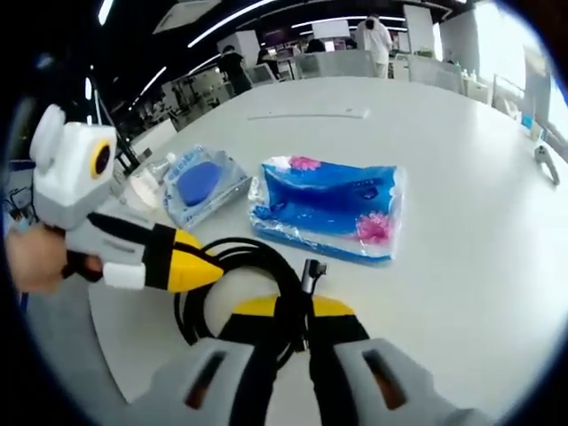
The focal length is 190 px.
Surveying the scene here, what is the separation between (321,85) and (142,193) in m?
0.670

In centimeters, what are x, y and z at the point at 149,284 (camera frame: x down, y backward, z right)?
(4.6, -9.2, -9.5)

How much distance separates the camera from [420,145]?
0.698 feet

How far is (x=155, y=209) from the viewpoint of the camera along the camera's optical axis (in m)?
0.259

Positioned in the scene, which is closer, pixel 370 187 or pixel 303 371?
pixel 303 371

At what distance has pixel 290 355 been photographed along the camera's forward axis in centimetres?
10.1

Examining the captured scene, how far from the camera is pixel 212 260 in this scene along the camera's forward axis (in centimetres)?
14.1

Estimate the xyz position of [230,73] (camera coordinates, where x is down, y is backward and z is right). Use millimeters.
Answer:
(-2588, -2521, -1117)

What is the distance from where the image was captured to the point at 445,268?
0.107 m

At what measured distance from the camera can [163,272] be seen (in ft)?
0.328

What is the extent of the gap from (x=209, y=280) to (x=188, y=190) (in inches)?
6.75

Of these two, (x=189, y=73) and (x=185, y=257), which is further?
(x=189, y=73)

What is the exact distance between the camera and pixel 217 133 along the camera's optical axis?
428 millimetres

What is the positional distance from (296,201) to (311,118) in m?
0.249

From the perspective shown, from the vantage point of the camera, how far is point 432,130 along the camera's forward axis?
0.774 feet

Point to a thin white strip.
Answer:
(306, 115)

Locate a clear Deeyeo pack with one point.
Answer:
[200,182]

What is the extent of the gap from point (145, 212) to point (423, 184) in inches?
15.36

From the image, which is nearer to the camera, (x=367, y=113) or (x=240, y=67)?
(x=367, y=113)

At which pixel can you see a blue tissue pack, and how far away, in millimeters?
[328, 209], 163 millimeters

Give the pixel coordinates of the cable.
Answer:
[266, 257]
